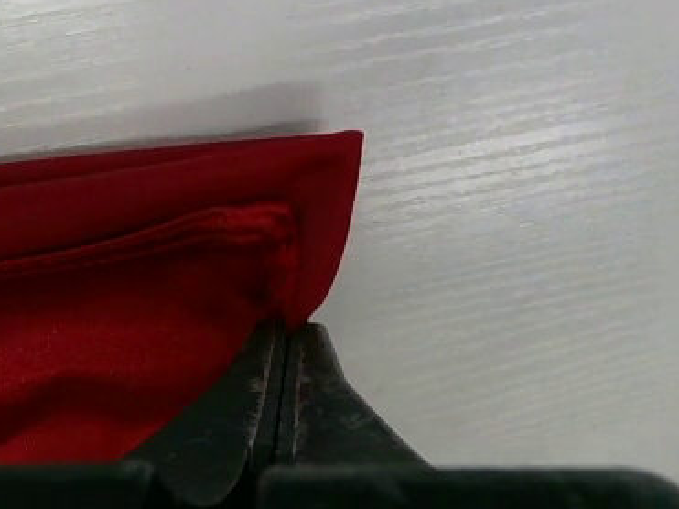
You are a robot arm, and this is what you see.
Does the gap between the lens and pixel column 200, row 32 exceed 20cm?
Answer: Nope
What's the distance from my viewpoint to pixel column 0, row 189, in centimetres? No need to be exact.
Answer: Around 13cm
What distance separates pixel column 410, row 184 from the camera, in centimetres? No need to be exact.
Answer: Around 15cm
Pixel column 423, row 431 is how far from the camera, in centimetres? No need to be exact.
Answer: Around 18cm
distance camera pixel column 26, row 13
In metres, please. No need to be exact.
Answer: Around 0.12m
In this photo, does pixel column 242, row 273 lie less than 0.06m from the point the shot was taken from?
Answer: Nope
